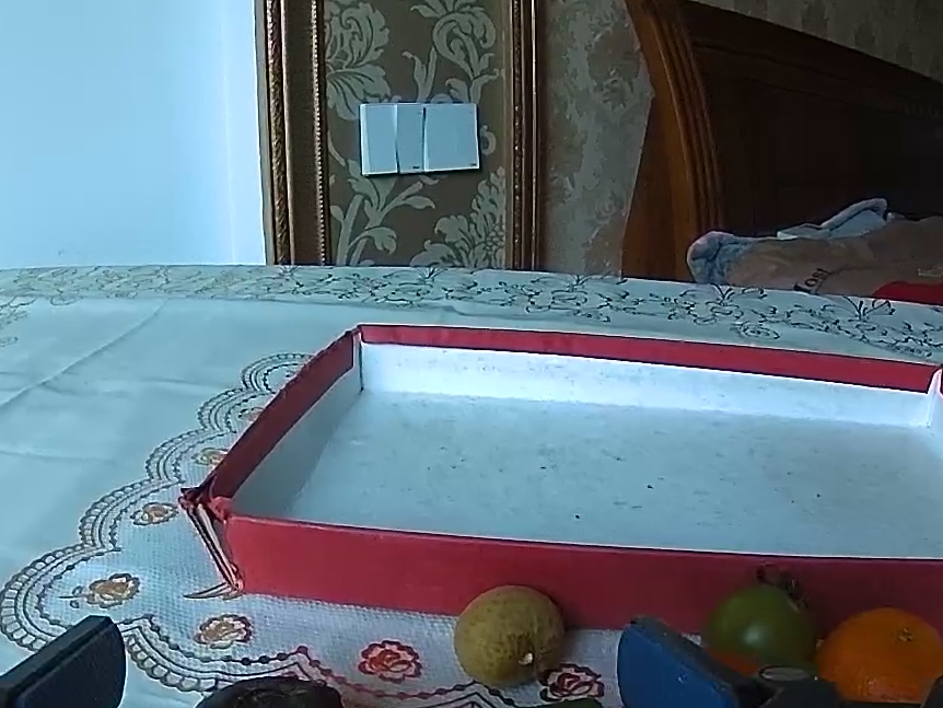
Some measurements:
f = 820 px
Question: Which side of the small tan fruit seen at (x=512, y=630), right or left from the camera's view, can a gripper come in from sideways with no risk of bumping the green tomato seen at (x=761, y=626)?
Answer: left

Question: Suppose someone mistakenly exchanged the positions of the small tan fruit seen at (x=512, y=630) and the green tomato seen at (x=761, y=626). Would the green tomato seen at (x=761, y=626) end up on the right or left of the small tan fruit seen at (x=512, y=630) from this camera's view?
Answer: left

